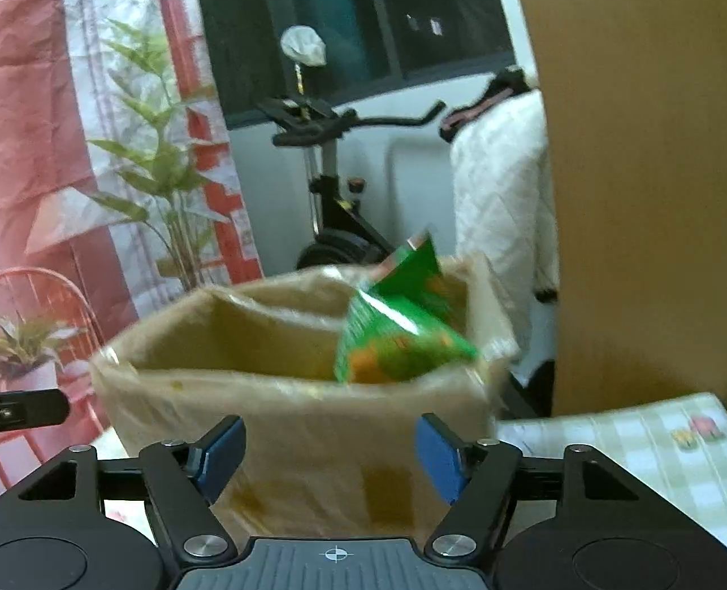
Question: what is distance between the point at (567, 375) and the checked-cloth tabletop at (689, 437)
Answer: 10.4 inches

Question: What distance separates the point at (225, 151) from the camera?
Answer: 44.4 inches

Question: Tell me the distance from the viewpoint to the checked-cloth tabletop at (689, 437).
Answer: 14.5 inches

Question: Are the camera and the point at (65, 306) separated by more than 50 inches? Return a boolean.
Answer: false

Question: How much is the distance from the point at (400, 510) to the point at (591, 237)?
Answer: 18.5 inches

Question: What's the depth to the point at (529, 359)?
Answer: 35.7 inches

